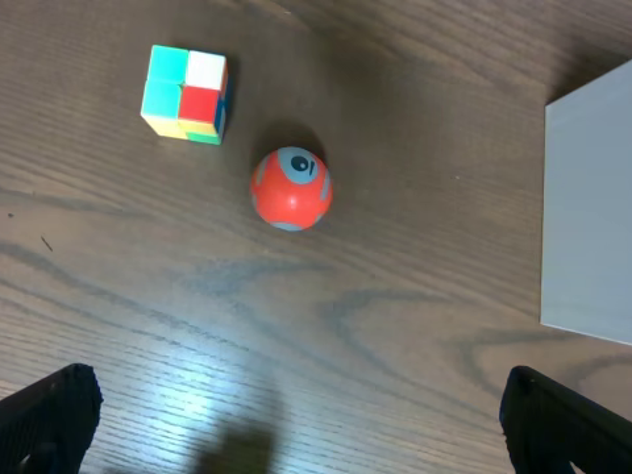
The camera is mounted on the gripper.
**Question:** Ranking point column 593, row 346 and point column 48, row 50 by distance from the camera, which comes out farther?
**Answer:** point column 593, row 346

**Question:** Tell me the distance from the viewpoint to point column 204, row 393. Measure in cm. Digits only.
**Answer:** 32.2

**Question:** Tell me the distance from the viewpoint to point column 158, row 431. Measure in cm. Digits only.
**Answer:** 31.6

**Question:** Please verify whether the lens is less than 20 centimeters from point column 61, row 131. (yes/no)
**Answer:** No

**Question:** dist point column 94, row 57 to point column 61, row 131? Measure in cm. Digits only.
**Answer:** 6.3

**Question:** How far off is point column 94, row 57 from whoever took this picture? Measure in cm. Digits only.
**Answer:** 32.2

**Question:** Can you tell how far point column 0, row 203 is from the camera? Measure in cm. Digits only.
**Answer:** 30.8

